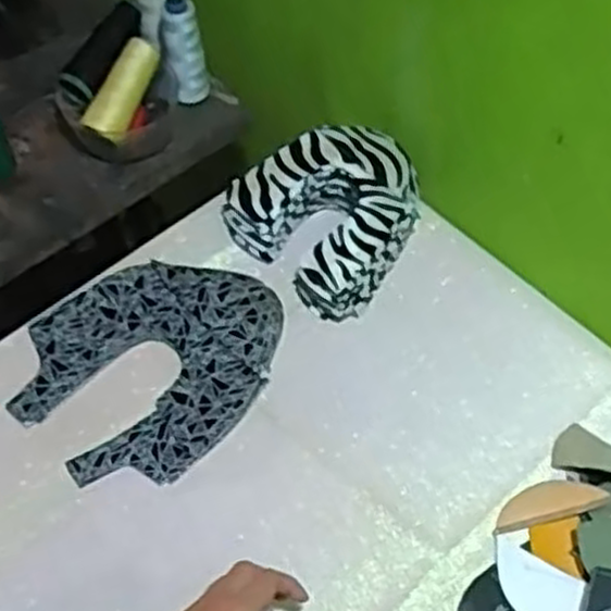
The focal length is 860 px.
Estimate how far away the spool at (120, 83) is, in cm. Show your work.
Edges: (154, 44), (98, 136)
Physical size ≈ 11.1 cm
Size in pixels = √((154 - 98)² + (136 - 44)²) = 108 px
Distance from the camera = focal length · physical size / size in pixels = 860 · 11.1 / 108 = 88.4 cm
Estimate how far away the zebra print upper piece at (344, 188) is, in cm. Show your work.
Edges: (381, 133), (266, 263)
Physical size ≈ 17.1 cm
Size in pixels = √((381 - 266)² + (263 - 133)²) = 174 px
Distance from the camera = focal length · physical size / size in pixels = 860 · 17.1 / 174 = 84.5 cm
